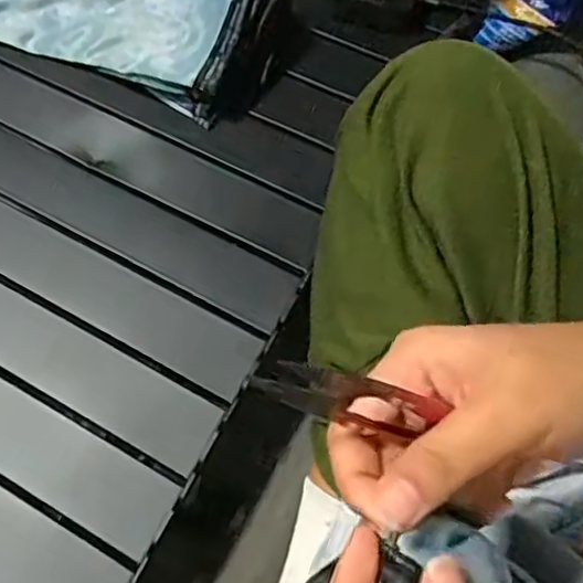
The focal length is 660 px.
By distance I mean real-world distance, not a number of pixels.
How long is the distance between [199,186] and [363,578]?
0.388 metres

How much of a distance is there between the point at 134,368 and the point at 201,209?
0.140 metres

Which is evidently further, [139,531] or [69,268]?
[69,268]

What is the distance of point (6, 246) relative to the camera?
51.6 cm

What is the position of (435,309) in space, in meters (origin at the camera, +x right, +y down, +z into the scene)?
(0.089, 0.010, 0.420)

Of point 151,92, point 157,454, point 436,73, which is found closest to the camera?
point 436,73

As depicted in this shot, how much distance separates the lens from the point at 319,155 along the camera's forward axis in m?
0.561

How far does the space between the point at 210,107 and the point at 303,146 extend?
3.41 inches

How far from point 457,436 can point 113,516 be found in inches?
11.74

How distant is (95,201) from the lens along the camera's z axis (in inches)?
21.43

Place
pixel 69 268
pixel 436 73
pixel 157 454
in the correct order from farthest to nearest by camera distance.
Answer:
pixel 69 268 → pixel 157 454 → pixel 436 73

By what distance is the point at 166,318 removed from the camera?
19.64 inches

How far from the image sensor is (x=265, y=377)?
488 mm

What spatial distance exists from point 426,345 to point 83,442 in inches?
12.04

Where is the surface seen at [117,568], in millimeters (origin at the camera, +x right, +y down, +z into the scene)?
(-110, 173, 427)

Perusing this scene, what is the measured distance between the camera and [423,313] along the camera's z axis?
16.61 inches

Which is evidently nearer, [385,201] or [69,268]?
[385,201]

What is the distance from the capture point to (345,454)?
231mm

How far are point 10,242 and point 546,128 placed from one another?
40.4cm

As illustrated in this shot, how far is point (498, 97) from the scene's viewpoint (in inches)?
16.20

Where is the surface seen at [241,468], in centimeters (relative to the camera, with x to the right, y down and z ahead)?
(-3.6, 12.3, 47.2)

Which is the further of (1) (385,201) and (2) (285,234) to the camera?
(2) (285,234)

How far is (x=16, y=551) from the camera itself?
42.0cm
